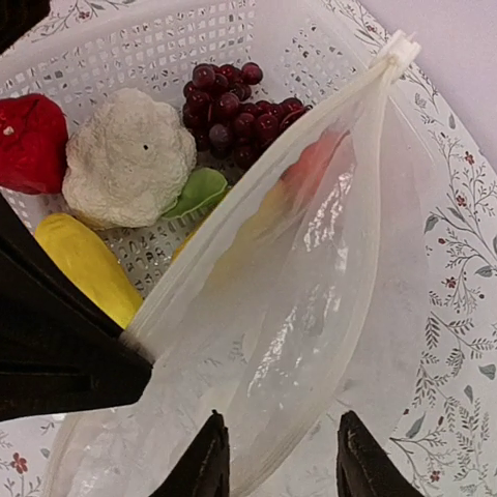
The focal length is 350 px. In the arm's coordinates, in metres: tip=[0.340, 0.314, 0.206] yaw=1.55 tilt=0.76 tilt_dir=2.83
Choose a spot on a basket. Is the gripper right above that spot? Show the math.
Basket: at (152, 46)
Where the gripper would land: (221, 376)
Error right in the image: about -0.077 m
Error up in the image: about 0.271 m
Image right, in the arm's axes = (cos(yaw), sin(yaw)) = (cos(1.55), sin(1.55)) = (0.021, 1.000)
Image up, in the arm's axes = (-sin(yaw), cos(yaw)) = (-1.000, 0.021)
Move = error right * image right + error up * image up = -0.077 * (0.021, 1.000) + 0.271 * (-1.000, 0.021) = (-0.273, -0.071) m
Target = tip + move = (0.340, 0.314) + (-0.273, -0.071) = (0.067, 0.243) m
Length of the move = sqrt((-0.273)^2 + (-0.071)^2) = 0.282 m
Lined up (within 0.02 m)? 0.282 >= 0.02, so no
